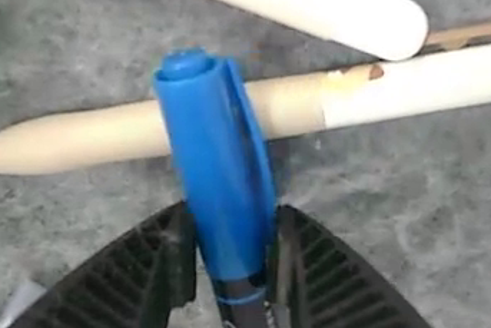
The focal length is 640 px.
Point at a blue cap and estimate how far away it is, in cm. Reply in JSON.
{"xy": [211, 122], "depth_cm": 10.8}
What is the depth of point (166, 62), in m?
0.11
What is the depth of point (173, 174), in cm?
13.1
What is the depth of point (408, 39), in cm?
11.5
